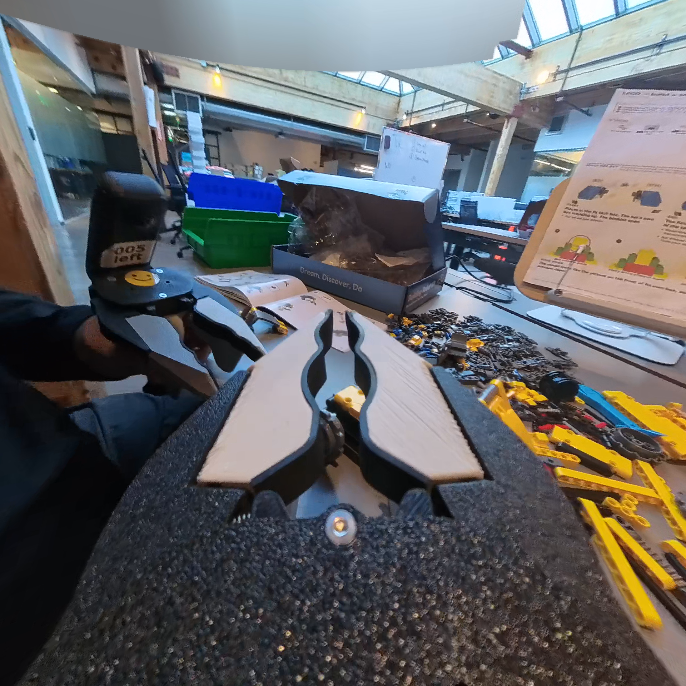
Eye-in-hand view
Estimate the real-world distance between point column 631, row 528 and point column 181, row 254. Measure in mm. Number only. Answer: 3855
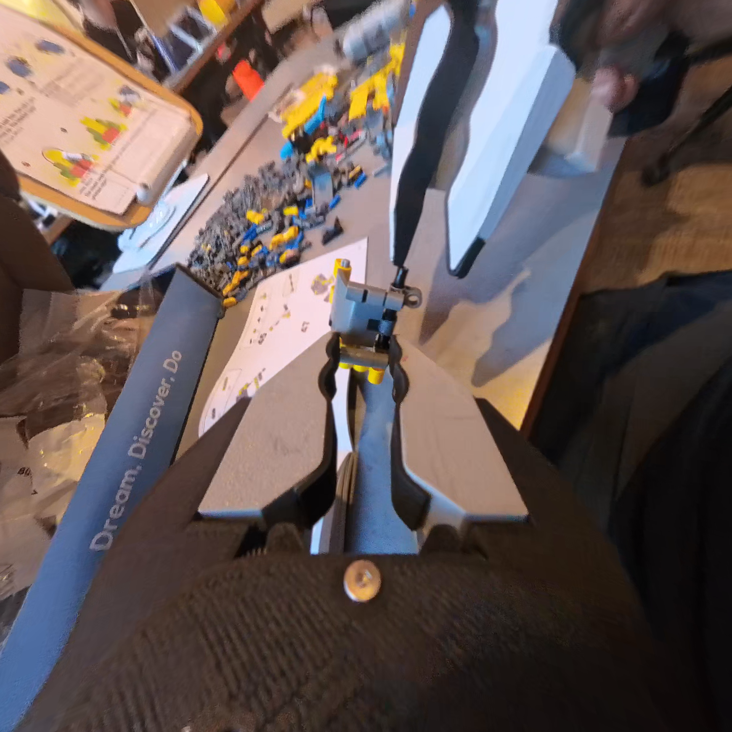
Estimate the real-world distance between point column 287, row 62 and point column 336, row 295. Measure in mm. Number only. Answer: 902
